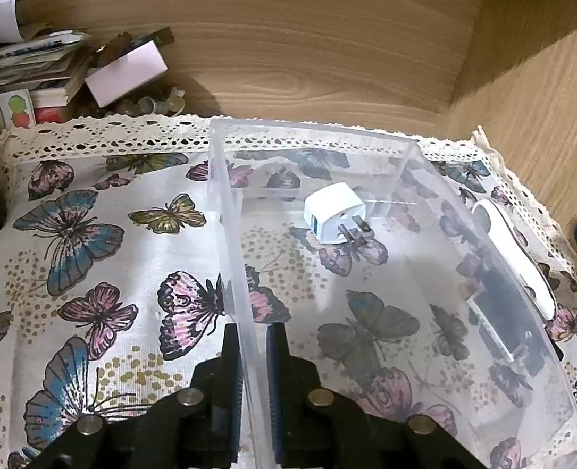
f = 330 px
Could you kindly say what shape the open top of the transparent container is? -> It is roughly rectangular with rounded corners.
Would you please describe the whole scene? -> A clear plastic bin sits on a table covered with a patterned cloth, with a small white plug-like item inside it. Wooden panelling stands behind the table, and a pile of papers and odds and ends is gathered at the upper left. Dark gripper parts reach in from the bottom edge.
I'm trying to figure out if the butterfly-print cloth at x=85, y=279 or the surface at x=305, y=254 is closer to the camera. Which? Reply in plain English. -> That's the butterfly-print cloth at x=85, y=279.
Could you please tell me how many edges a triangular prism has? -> A triangular prism has nine edges.
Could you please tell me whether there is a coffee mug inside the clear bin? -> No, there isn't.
